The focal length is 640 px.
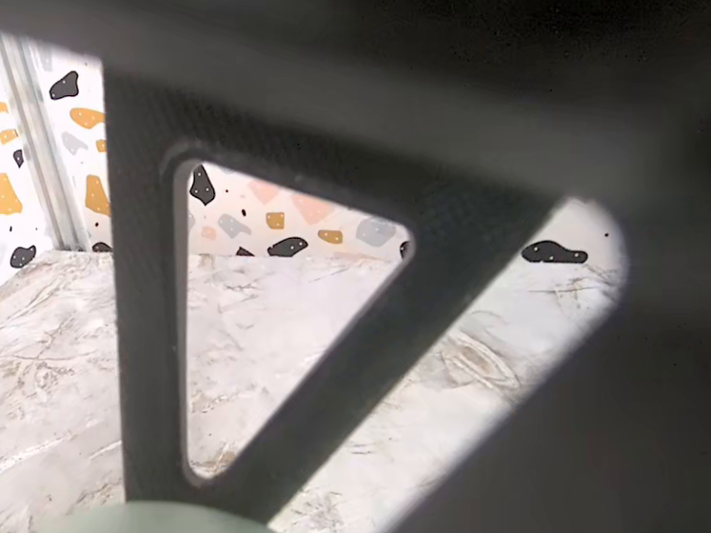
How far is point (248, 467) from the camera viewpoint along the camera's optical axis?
97 mm

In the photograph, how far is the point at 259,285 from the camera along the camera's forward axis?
1.987 ft

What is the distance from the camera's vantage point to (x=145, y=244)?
8.7cm

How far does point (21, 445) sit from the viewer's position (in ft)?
1.376

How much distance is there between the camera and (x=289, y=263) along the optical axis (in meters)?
0.637

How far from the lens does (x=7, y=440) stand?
42.5cm

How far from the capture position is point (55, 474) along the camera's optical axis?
39.3cm

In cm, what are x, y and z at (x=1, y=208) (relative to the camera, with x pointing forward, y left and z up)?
(68.0, 41.0, 6.9)

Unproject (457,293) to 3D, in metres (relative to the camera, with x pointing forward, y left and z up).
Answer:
(0.098, -0.012, -0.004)

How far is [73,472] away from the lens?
0.394m

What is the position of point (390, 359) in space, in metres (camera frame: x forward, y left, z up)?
(0.098, -0.004, -0.013)

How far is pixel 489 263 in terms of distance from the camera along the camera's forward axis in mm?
98
